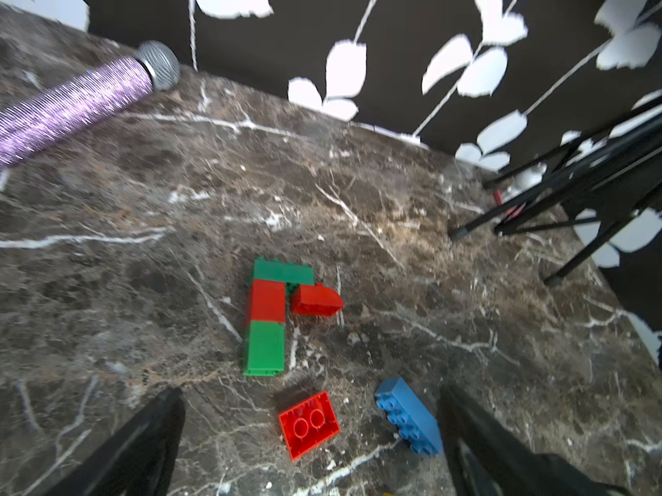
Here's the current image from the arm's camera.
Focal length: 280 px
Claim one: the green brick at pixel (265, 339) sits left of the sequinned microphone. Claim two: the green brick at pixel (265, 339) sits right of the sequinned microphone. Which claim is true, the second claim or the first claim?
The second claim
From the camera's view, which of right or left makes the statement 'the green brick at pixel (265, 339) lies to the ___ of the sequinned microphone' true?
Right
